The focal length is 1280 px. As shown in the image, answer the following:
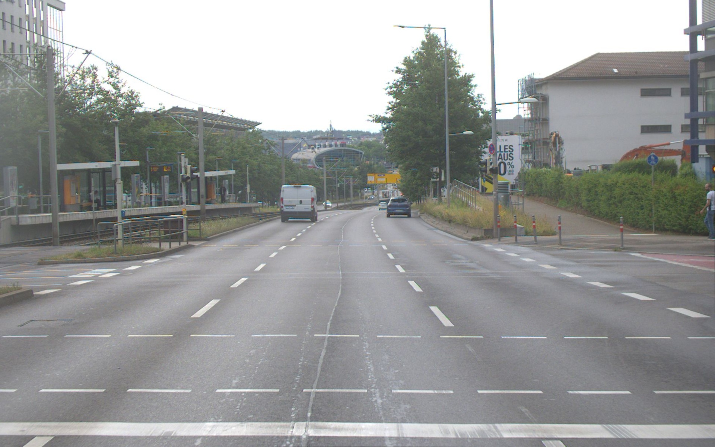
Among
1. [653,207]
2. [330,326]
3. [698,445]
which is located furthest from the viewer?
[653,207]

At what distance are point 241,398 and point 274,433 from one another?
1.50 m

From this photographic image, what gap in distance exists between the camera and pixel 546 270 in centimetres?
2746

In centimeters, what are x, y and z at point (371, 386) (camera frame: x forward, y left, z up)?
(1049, -13, -137)

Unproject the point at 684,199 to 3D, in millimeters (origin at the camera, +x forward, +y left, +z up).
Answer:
(45822, -11832, 706)

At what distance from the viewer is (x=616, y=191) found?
56.1 m

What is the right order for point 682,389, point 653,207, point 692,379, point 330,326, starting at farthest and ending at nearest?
point 653,207, point 330,326, point 692,379, point 682,389

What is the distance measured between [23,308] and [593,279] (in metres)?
11.5

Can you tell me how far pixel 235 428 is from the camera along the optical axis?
859 cm

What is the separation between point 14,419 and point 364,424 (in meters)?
2.44

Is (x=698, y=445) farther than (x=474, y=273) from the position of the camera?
No

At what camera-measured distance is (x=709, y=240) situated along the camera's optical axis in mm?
38488

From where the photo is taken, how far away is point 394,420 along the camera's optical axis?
351 inches

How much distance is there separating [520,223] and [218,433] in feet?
130

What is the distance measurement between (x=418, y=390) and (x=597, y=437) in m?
2.38

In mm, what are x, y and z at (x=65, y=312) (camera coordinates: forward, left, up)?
(17080, 3879, -1245)

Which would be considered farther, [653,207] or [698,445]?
[653,207]

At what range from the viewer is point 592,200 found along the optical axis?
208 ft

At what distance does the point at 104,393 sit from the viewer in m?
10.2

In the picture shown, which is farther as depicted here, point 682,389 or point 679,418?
point 682,389

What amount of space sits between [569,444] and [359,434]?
1361 mm

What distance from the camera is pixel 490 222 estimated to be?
48.1 meters

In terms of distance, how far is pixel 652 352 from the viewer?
1290cm
